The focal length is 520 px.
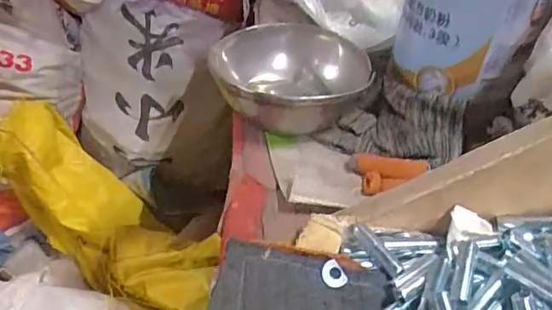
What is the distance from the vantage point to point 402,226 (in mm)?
389

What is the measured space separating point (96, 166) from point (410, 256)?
671mm

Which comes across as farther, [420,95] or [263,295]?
[420,95]

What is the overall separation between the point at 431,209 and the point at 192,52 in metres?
0.696

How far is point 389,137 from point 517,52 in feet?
0.455

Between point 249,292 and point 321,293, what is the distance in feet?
0.164

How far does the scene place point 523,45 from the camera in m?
0.474

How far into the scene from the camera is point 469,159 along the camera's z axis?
1.196 feet

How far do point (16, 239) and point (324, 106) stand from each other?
2.258 feet

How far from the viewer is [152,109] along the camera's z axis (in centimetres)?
90.7

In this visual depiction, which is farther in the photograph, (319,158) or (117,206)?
(117,206)

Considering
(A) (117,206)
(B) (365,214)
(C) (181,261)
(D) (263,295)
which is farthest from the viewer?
(A) (117,206)

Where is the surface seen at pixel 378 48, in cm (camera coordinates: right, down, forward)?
(12.0, -12.4, 60.7)

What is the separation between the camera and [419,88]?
20.22 inches

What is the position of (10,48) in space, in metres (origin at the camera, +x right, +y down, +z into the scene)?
(-0.428, -0.171, 0.840)

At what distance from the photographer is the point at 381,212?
38.0 cm

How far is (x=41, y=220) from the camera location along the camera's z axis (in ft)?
2.808

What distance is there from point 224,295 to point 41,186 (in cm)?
58.0

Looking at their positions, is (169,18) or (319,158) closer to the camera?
(319,158)

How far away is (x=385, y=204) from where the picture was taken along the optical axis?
0.379 m

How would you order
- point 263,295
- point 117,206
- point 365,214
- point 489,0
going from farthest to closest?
point 117,206 → point 489,0 → point 365,214 → point 263,295

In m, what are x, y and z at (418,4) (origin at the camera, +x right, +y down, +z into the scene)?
(0.133, -0.140, 0.485)

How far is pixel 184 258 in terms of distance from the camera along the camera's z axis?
69.6 cm
